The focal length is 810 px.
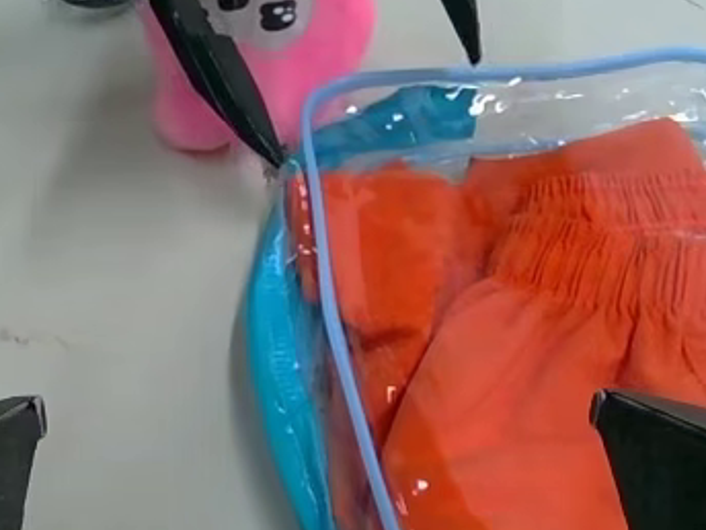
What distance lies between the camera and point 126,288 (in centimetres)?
27.2

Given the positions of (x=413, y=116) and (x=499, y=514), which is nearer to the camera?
(x=499, y=514)

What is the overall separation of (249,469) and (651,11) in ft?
1.047

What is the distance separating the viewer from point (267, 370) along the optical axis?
229 mm

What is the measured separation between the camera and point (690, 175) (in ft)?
0.926

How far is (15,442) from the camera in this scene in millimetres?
88

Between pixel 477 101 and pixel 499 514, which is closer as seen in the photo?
pixel 499 514

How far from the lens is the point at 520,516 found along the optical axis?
0.634 feet

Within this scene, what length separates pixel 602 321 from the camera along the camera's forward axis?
0.239 metres

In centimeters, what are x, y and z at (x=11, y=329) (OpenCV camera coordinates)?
(-11.3, 2.1, 26.0)

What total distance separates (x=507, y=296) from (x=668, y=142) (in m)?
0.099

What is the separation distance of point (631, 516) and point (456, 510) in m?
0.101

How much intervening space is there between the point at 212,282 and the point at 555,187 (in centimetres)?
11.7

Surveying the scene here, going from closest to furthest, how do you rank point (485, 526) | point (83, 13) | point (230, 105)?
point (485, 526), point (230, 105), point (83, 13)

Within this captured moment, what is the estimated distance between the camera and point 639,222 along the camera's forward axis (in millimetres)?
264

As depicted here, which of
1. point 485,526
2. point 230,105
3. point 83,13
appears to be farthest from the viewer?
point 83,13

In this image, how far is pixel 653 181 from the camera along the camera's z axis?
279 mm

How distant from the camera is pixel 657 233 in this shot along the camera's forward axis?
10.25 inches

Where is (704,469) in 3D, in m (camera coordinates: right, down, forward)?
(0.034, 0.020, 0.079)

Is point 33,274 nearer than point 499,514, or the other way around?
point 499,514

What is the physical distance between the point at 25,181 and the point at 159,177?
5.4 centimetres

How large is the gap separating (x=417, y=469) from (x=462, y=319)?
1.99 inches

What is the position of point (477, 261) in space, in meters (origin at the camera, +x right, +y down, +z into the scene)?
(0.038, 0.000, 0.260)
